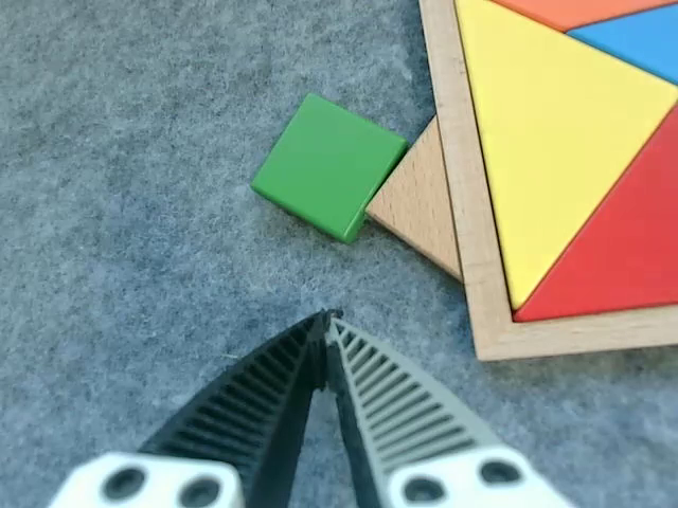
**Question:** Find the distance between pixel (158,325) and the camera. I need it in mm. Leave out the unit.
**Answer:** 163

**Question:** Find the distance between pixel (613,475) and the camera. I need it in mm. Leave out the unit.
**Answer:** 122

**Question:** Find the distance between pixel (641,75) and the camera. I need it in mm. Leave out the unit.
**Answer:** 125

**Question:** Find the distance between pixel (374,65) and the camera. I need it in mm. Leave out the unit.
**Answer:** 159

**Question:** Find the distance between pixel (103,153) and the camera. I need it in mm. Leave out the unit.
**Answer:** 183

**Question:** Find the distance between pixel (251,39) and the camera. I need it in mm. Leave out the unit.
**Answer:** 174

